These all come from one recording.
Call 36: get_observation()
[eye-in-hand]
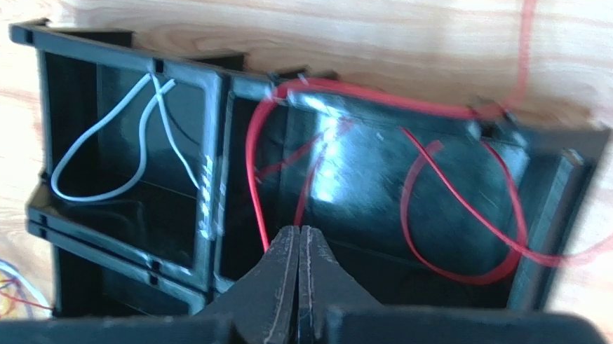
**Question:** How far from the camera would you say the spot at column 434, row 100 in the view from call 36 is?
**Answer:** About 26.0 centimetres.

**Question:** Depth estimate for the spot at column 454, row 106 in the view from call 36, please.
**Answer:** It's 25.7 centimetres away.

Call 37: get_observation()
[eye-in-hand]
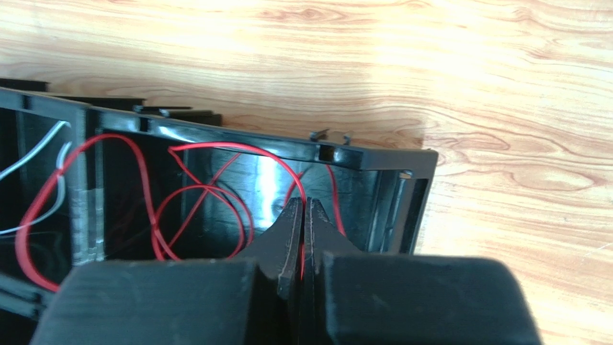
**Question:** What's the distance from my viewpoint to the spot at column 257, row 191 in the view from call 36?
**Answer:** I'd estimate 28.3 centimetres.

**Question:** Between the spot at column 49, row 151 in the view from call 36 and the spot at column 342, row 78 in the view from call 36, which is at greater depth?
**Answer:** the spot at column 49, row 151 in the view from call 36

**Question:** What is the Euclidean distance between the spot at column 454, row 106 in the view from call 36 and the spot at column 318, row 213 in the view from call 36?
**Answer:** About 10.8 centimetres, straight-line.

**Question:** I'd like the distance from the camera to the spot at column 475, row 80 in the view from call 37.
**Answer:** It's 18.5 centimetres away.

